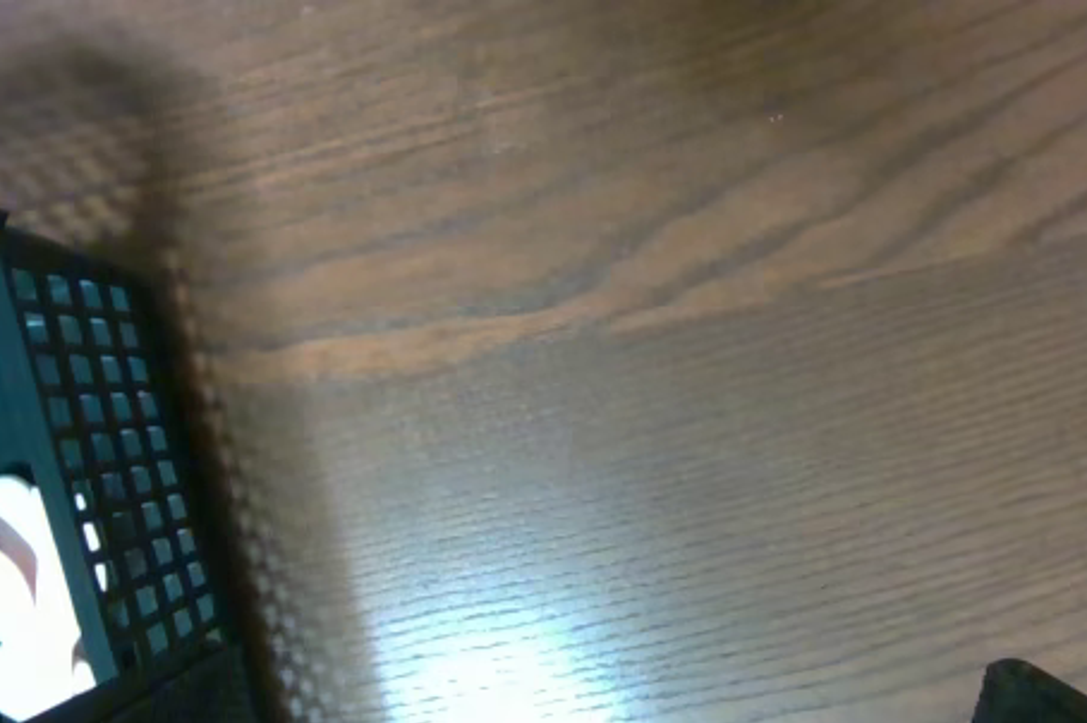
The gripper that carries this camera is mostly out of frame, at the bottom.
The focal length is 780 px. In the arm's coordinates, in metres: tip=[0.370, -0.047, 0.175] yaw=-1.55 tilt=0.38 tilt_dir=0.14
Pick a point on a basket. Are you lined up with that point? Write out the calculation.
Basket: pixel (5, 357)
Spot straight below the gripper: (630, 496)
Offset right in the image ~ -0.161 m
Offset up in the image ~ 0.046 m
Image right, in the arm's axes = (cos(yaw), sin(yaw)) = (cos(-1.55), sin(-1.55)) = (0.021, -1.000)
Image up, in the arm's axes = (-sin(yaw), cos(yaw)) = (1.000, 0.021)
Move = offset right * image right + offset up * image up = -0.161 * (0.021, -1.000) + 0.046 * (1.000, 0.021) = (0.043, 0.162) m
New position = tip + move = (0.370, -0.047) + (0.043, 0.162) = (0.413, 0.115) m
Length of the move = sqrt(0.043**2 + 0.162**2) = 0.168 m
Lined up (within 0.02 m)? 0.168 >= 0.02, so no
